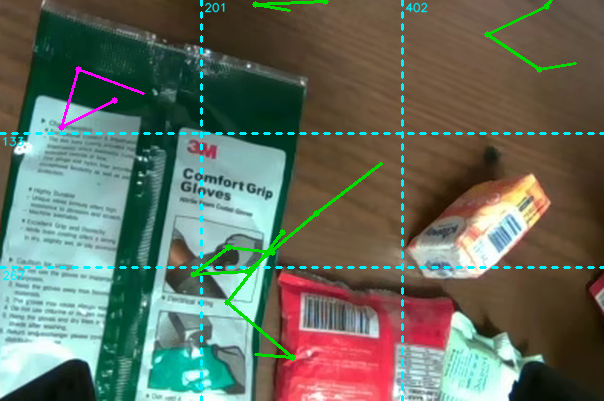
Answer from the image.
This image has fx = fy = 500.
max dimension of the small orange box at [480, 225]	3.4 inches
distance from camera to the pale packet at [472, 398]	11.6 inches
